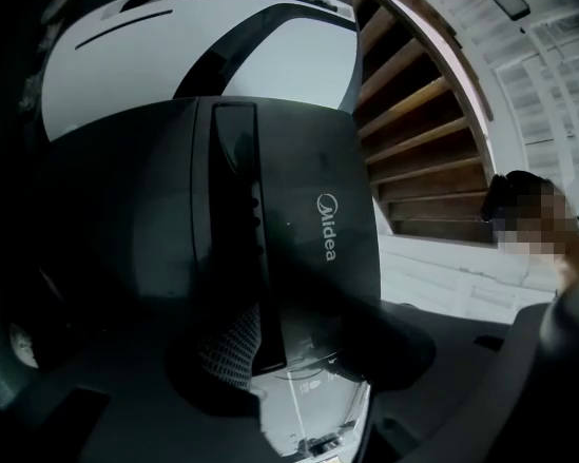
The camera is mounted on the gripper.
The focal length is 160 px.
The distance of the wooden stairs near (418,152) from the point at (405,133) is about 22.7 centimetres.
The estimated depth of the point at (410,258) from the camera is 166.2 centimetres.
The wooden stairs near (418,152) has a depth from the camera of 106.8 centimetres.
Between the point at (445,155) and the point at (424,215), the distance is 76.5 centimetres.
